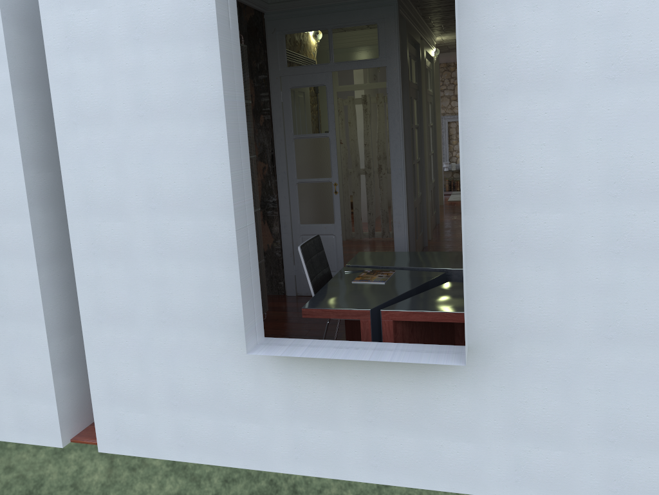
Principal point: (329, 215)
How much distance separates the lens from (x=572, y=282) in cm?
230

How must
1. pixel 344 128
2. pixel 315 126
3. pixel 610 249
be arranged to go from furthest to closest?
pixel 344 128 → pixel 315 126 → pixel 610 249

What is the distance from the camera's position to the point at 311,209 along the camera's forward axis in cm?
563

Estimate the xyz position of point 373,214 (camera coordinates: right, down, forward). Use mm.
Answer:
(649, -19, 8389)

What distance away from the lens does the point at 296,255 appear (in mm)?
5730

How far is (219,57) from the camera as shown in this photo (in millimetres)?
2559

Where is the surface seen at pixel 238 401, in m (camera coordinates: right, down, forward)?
(-0.45, 0.92, 2.82)

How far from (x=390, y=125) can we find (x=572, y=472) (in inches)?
136

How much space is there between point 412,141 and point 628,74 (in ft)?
14.4

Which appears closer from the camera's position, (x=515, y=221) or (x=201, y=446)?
(x=515, y=221)

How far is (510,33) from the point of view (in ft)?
7.26

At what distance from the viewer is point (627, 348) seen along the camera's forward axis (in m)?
2.28

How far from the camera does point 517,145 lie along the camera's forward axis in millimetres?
2271

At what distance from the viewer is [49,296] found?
311cm

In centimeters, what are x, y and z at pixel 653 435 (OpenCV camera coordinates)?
(131, 89, 230)

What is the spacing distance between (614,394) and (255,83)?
14.0ft

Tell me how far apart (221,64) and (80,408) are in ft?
7.34

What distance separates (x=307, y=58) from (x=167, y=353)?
338 centimetres

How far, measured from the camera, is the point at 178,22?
2585 millimetres

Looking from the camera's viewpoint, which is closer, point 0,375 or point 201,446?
point 201,446

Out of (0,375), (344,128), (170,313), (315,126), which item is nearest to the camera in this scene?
(170,313)

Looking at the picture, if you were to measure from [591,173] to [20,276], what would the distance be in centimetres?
286

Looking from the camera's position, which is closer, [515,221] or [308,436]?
[515,221]
